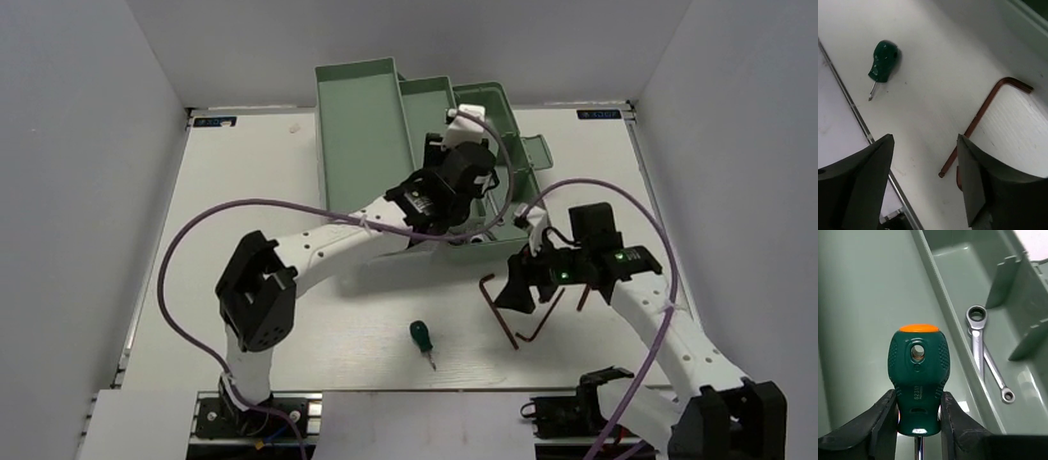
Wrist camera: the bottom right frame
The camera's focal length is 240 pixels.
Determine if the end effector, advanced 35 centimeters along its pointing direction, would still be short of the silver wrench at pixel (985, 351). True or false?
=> false
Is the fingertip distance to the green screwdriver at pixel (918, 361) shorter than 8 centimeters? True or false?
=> true
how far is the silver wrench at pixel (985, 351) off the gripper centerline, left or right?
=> Estimate: 9 centimeters right.
